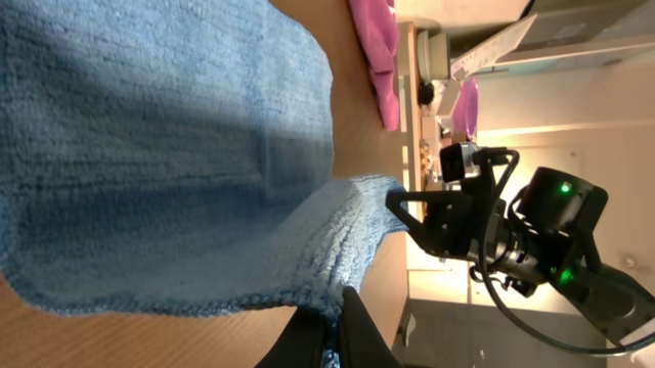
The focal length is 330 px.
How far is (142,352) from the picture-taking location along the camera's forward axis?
6.07 inches

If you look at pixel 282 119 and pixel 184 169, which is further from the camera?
pixel 282 119

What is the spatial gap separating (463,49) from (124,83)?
1559 millimetres

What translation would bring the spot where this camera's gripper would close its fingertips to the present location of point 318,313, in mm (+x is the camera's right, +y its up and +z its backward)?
(-2, 5, 21)

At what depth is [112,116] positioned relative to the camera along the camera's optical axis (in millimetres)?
138

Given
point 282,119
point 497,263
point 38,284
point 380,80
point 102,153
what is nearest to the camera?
point 38,284

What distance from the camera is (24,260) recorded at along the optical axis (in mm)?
110

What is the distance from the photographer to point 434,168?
128.7cm

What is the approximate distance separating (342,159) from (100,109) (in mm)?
316

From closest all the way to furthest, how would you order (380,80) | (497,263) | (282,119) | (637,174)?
(282,119), (497,263), (380,80), (637,174)

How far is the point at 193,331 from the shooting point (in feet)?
0.606

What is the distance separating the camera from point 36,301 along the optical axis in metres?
0.112

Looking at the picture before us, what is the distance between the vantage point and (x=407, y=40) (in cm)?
112.1

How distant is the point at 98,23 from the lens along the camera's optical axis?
5.22 inches

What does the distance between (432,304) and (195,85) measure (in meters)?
3.538

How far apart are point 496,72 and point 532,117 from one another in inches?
19.64

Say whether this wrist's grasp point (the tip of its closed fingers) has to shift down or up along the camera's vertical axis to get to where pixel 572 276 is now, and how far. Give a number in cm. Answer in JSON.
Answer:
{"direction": "down", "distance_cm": 5.7}

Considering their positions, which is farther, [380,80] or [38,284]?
[380,80]

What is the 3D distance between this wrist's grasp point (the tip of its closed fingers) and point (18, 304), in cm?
10.5

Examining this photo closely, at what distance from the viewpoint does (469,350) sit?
310.2cm

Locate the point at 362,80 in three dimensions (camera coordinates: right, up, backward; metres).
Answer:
(0.052, 0.167, -0.531)

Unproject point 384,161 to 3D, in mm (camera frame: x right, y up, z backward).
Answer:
(110, 48, -675)

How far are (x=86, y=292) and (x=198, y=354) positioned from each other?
85 millimetres

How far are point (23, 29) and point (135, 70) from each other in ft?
0.136

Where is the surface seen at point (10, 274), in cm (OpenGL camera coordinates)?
(-10.4, -2.9, -10.8)

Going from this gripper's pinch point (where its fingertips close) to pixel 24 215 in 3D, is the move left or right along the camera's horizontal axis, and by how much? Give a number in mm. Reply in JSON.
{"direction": "left", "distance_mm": 101}

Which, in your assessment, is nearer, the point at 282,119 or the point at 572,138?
the point at 282,119
